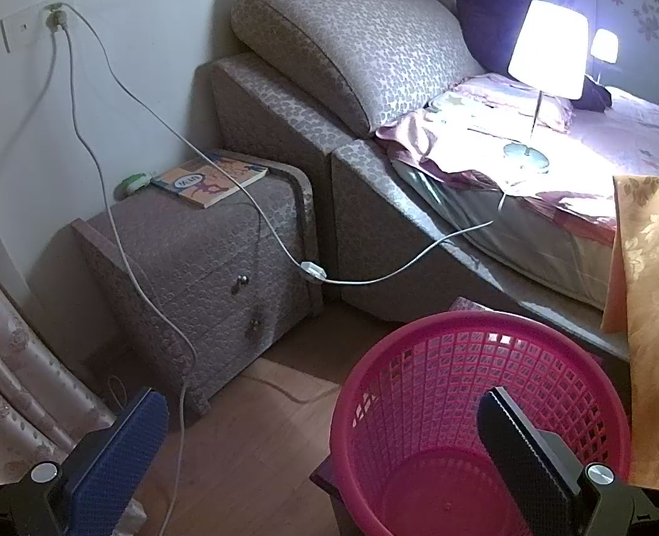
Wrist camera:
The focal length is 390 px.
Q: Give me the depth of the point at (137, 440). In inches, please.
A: 3.4 in.
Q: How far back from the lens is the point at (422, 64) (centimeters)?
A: 97.9 cm.
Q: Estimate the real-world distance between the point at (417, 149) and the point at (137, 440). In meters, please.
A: 0.821 m.
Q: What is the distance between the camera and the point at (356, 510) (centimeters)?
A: 18.3 cm.
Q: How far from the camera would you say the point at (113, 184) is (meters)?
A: 0.831 m.
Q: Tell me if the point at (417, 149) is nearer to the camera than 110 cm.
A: Yes.
